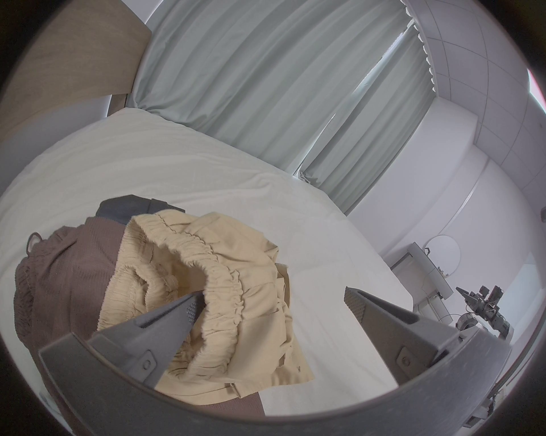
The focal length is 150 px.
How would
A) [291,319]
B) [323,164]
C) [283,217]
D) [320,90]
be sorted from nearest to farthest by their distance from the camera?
1. [291,319]
2. [283,217]
3. [320,90]
4. [323,164]

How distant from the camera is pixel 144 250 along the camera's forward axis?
137 millimetres

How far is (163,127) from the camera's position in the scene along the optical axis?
0.554 m

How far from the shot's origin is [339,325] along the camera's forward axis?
29.2 cm

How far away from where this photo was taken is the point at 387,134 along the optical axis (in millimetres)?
1372

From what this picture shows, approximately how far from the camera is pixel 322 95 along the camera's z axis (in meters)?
0.913

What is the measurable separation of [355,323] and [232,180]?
62.2cm

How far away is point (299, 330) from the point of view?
0.236 metres

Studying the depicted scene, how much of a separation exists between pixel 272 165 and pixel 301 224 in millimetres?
838

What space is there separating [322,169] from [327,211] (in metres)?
0.626

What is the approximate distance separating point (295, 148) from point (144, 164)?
1.160m

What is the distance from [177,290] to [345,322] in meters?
0.394

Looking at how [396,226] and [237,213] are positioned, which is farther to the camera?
[396,226]

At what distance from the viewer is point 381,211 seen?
1.896 metres

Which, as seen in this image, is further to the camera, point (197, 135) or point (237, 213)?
point (197, 135)

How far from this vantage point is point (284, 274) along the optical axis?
0.269 metres

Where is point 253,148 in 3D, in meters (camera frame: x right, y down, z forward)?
(-0.153, -0.553, 1.095)

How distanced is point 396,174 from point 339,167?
1.054m

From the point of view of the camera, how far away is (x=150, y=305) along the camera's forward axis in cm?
9.9

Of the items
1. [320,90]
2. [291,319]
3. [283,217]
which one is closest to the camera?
[291,319]

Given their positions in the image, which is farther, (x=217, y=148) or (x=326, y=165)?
(x=326, y=165)

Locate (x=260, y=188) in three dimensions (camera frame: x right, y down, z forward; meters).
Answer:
(-0.054, -0.128, 0.630)

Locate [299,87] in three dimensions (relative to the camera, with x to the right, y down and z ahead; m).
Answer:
(0.190, -0.944, 0.831)
